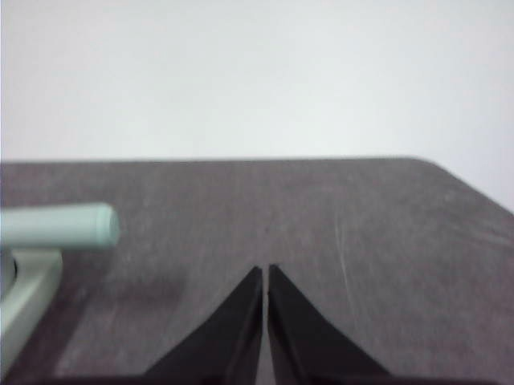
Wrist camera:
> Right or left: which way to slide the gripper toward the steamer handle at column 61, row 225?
To grasp the steamer handle at column 61, row 225, the jaws have to slide left.
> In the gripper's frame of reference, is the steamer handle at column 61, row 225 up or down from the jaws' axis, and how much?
The up/down offset of the steamer handle at column 61, row 225 from the tool axis, in the gripper's own frame, is 1.5 inches down.
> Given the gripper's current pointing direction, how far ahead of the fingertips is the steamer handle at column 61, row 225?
Ignoring sideways offset, the steamer handle at column 61, row 225 is ahead of the fingertips along the gripper's pointing direction by 4.6 inches.
